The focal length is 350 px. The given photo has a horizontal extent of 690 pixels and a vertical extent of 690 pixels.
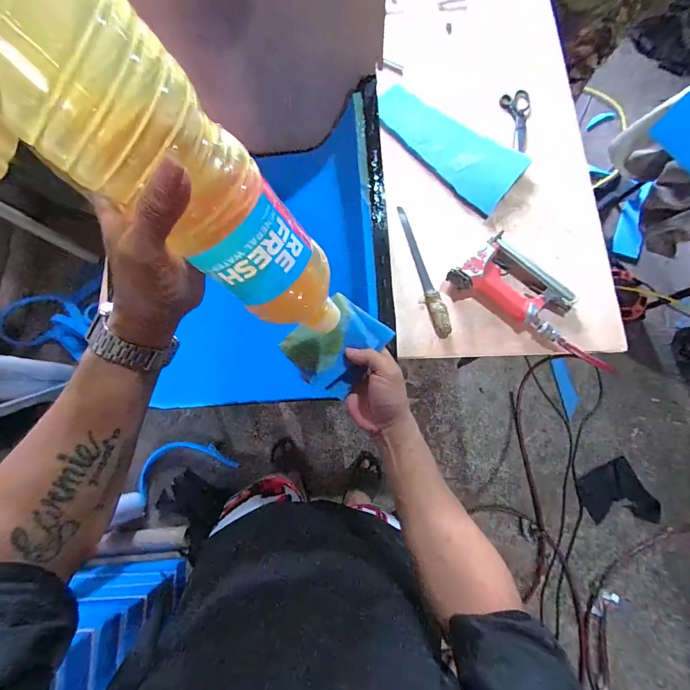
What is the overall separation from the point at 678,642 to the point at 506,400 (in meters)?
0.880

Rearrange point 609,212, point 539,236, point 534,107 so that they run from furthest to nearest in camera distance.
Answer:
point 609,212 > point 534,107 > point 539,236

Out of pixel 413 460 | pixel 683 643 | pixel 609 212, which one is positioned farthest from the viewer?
pixel 609 212

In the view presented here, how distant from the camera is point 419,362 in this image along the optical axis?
4.463ft

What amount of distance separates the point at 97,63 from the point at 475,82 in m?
0.918

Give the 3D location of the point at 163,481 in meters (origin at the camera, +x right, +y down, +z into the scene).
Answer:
(-0.654, 0.490, 1.268)

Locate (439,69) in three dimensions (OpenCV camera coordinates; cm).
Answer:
(22.3, -64.9, 83.0)

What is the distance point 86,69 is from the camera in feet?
0.456

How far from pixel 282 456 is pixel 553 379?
1.026 metres

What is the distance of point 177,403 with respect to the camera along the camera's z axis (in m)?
0.607

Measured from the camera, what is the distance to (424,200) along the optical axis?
0.738 metres

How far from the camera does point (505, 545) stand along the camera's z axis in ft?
3.948

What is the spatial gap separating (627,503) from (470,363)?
695mm

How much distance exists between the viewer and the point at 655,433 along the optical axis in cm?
123.8

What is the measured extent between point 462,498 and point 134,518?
1146mm

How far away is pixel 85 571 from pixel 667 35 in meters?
3.276

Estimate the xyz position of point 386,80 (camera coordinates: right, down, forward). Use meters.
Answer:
(0.092, -0.581, 0.772)

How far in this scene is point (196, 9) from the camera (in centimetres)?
48.1

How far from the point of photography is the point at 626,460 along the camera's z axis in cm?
124.9

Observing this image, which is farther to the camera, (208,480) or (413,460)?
(208,480)

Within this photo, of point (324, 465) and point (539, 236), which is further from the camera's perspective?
point (324, 465)

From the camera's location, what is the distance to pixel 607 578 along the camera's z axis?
3.795 feet

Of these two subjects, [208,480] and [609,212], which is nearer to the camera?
[208,480]
